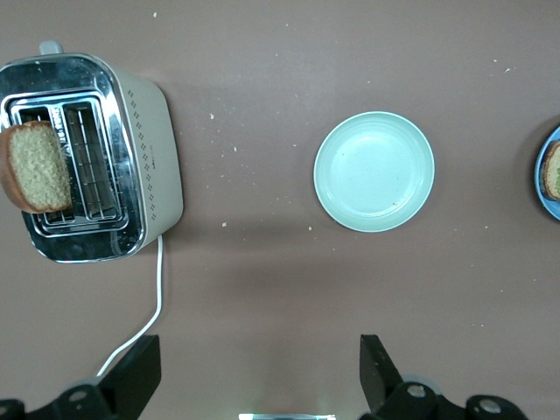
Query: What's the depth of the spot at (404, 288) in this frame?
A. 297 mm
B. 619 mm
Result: B
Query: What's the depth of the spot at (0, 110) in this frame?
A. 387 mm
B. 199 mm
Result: A
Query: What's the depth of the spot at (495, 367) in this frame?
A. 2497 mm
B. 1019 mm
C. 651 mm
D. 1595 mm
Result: C
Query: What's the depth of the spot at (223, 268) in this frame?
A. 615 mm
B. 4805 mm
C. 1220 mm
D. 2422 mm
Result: A
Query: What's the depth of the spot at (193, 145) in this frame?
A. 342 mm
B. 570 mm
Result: B
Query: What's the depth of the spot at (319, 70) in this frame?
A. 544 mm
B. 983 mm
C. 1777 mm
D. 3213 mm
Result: A
